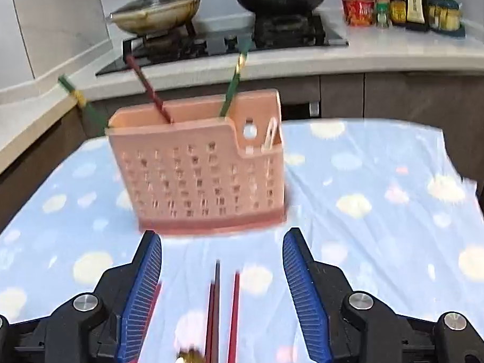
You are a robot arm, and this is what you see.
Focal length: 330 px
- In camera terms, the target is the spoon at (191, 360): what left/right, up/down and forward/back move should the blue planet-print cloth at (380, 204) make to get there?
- 22.4cm left; 11.3cm down; 13.5cm back
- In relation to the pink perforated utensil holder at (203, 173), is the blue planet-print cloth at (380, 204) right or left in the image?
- right
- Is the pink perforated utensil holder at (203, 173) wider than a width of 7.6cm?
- yes
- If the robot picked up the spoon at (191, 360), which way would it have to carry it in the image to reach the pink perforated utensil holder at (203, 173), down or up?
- up
